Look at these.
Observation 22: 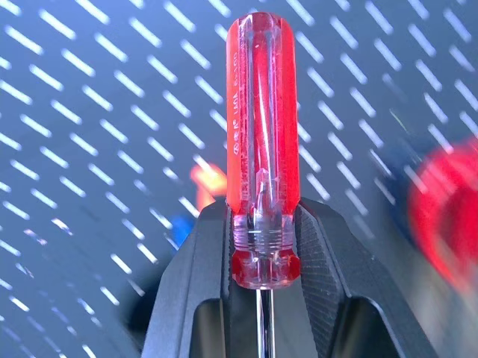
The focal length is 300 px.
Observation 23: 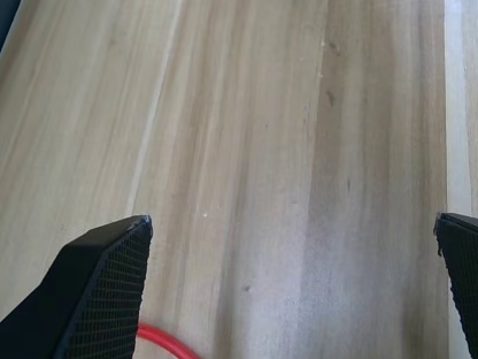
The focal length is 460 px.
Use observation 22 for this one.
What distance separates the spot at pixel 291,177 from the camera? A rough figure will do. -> The camera is 96 mm from the spot at pixel 291,177.
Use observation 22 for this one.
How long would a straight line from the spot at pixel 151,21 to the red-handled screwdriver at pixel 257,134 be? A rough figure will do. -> Straight line: 127 mm.
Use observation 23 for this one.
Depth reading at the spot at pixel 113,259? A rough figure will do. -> 80 mm or so.
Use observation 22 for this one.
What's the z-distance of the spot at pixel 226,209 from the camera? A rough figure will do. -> Somewhere near 88 mm.
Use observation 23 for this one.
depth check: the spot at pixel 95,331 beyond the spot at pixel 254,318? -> No
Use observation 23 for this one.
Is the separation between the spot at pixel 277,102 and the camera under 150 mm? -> No
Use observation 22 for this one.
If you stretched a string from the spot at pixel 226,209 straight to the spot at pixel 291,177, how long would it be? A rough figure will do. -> They're about 25 mm apart.
